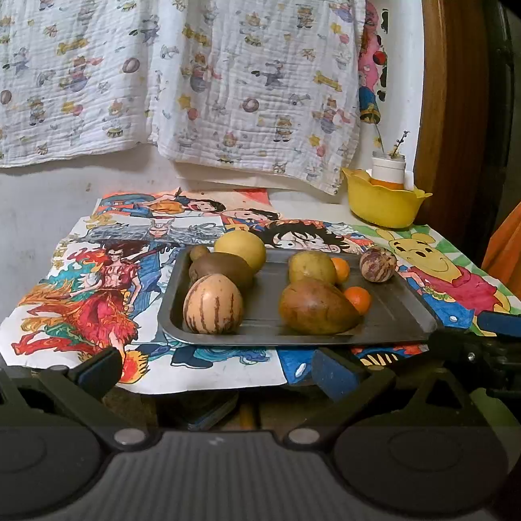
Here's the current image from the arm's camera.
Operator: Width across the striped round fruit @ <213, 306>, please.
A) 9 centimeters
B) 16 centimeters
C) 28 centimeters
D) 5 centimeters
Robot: D) 5 centimeters
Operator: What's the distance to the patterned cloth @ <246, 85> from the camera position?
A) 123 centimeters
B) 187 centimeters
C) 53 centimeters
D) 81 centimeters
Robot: C) 53 centimeters
